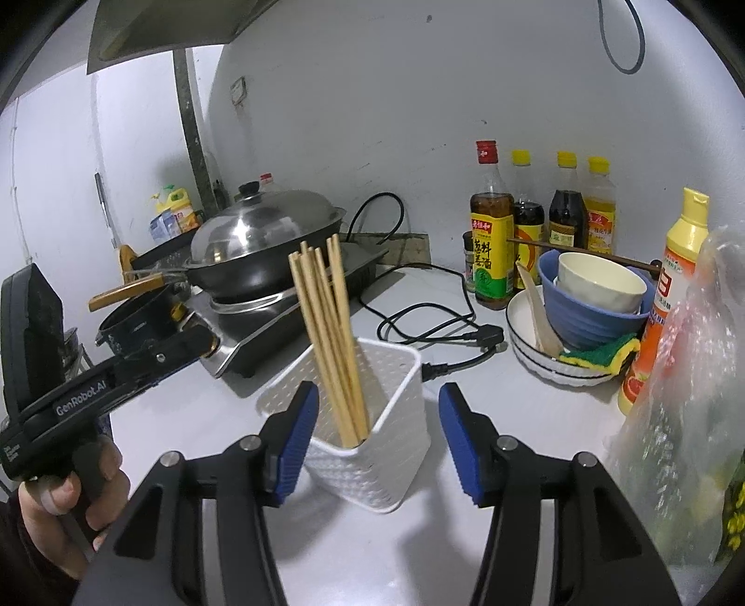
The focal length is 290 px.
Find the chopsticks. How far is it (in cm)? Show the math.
Pixel: (330, 326)
Endpoints: (313, 347), (355, 339)
Span in the image = sqrt((355 - 313)^2 + (347 - 339)^2) = 43 px
Real span ≈ 3.6 cm
Depth = focal length * real span / span in the image = 290 * 3.6 / 43 = 24.3 cm
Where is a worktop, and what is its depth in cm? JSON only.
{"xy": [465, 535], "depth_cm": 17.2}
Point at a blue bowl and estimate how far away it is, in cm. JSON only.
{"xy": [586, 312], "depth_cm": 22.1}
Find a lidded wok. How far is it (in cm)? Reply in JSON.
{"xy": [261, 246], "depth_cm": 39.3}
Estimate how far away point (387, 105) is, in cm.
46.8
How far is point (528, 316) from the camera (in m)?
0.35
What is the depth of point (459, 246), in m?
0.56
